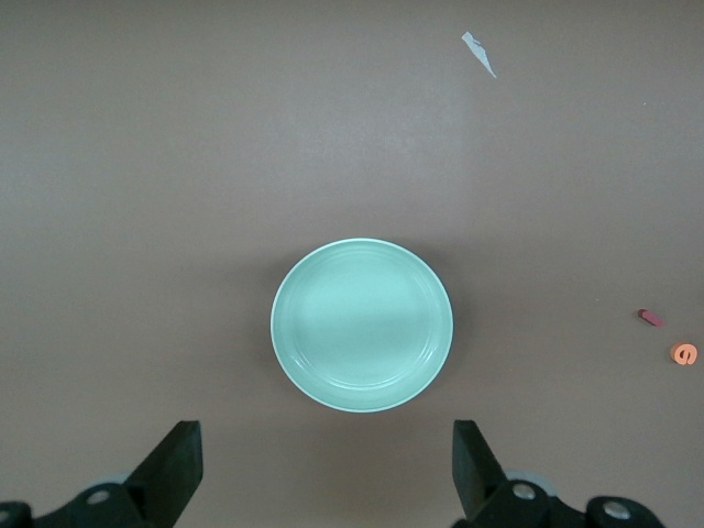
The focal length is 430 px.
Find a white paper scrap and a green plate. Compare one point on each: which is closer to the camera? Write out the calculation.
White paper scrap: pixel (473, 43), depth ~ 43.4 cm
Green plate: pixel (363, 312), depth ~ 48.1 cm
Comparison: 43.4 < 48.1
Answer: white paper scrap
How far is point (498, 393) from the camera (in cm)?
50.0
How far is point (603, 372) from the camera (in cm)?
49.4
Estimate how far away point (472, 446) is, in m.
0.13
